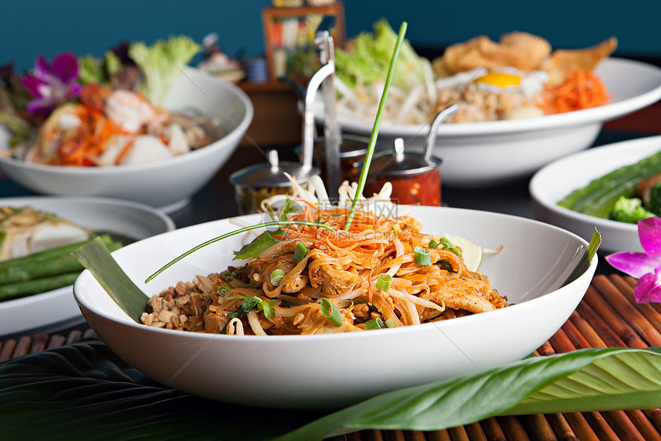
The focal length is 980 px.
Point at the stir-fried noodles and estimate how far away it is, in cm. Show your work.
Pixel: (330, 283)
Opposite edges: (151, 302), (477, 271)
Size in the image = √((477 - 151)² + (302 - 271)²) = 327 px
Real size ≈ 16.9 cm
Distance = focal length · real size / size in the image = 980 · 16.9 / 327 = 50.6 cm
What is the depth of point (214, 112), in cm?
103.7
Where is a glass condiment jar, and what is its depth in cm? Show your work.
Pixel: (267, 182)
Opposite edges: (234, 195), (314, 167)
Size in the image = √((314 - 234)² + (195 - 167)²) = 85 px
Real size ≈ 6.0 cm
Distance = focal length · real size / size in the image = 980 · 6.0 / 85 = 69.2 cm
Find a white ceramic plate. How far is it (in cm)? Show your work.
Pixel: (347, 352)
Opposite edges: (104, 341), (585, 291)
Size in the image = √((585 - 104)² + (341 - 291)²) = 484 px
Real size ≈ 22.8 cm
Distance = focal length · real size / size in the image = 980 · 22.8 / 484 = 46.2 cm
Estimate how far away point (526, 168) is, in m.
0.83
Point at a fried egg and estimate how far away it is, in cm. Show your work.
Pixel: (512, 81)
Opposite edges: (474, 81), (548, 80)
Size in the image = √((548 - 474)² + (81 - 80)²) = 74 px
Real size ≈ 7.0 cm
Distance = focal length · real size / size in the image = 980 · 7.0 / 74 = 92.7 cm
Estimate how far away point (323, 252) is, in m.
0.50
